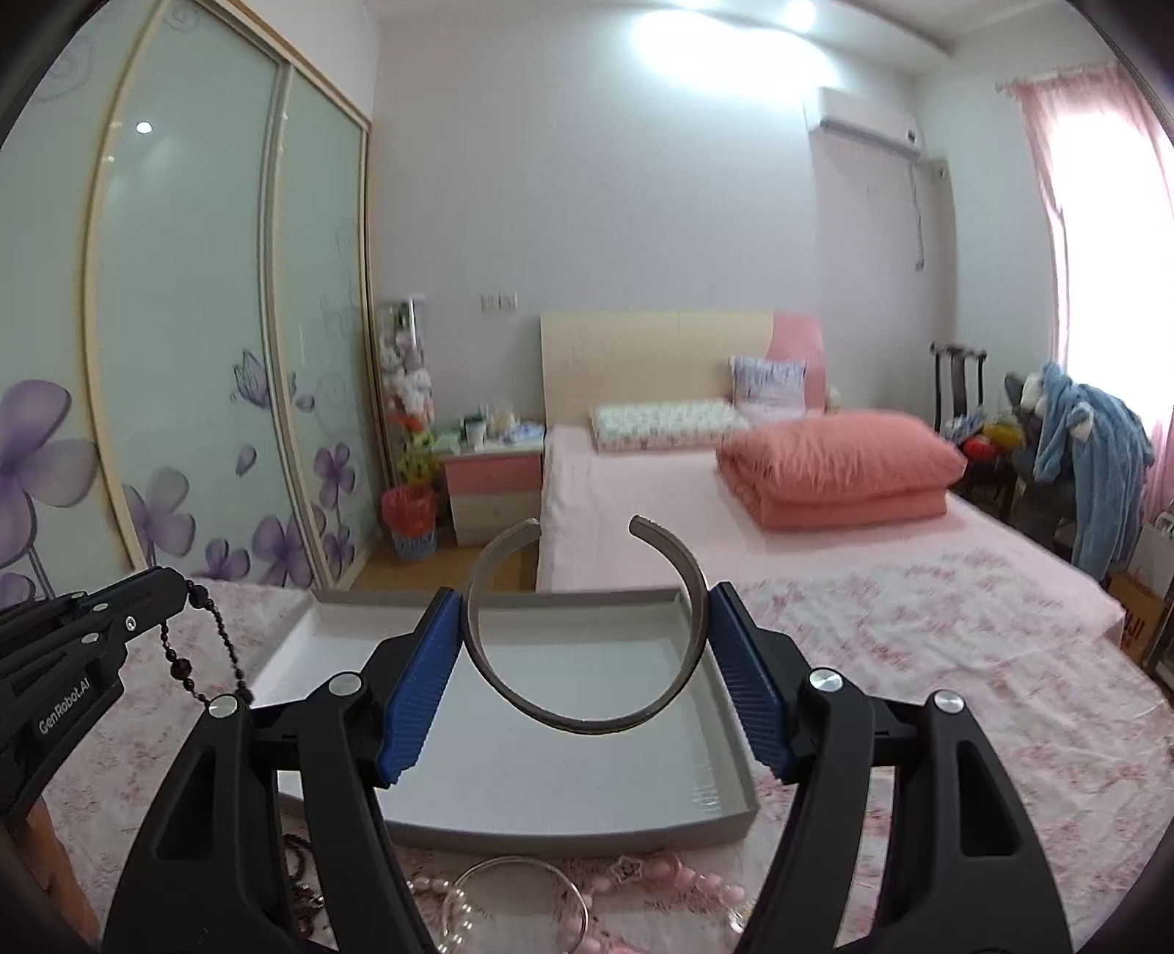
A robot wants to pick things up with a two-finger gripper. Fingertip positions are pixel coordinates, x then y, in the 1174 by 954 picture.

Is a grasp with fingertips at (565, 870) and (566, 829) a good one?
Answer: Yes

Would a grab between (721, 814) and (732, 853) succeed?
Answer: No

